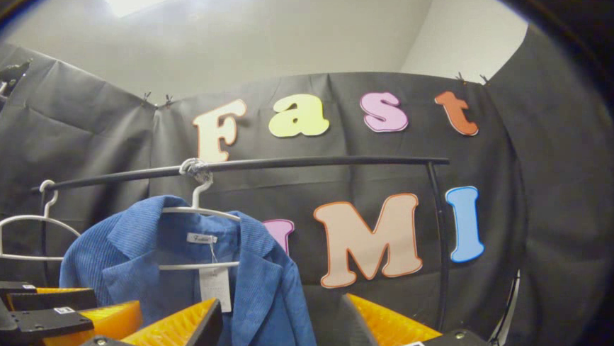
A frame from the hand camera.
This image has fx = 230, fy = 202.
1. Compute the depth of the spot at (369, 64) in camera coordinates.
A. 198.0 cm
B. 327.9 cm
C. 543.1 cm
A. 198.0 cm
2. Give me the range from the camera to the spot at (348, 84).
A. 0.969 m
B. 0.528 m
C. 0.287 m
A. 0.969 m
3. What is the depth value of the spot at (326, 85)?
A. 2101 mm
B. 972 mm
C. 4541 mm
B. 972 mm
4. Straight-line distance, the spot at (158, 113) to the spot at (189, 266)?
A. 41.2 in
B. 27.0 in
A. 41.2 in
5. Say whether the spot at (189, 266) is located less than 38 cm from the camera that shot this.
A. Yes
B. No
A. Yes
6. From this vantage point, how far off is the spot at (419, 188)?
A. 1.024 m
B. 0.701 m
B. 0.701 m
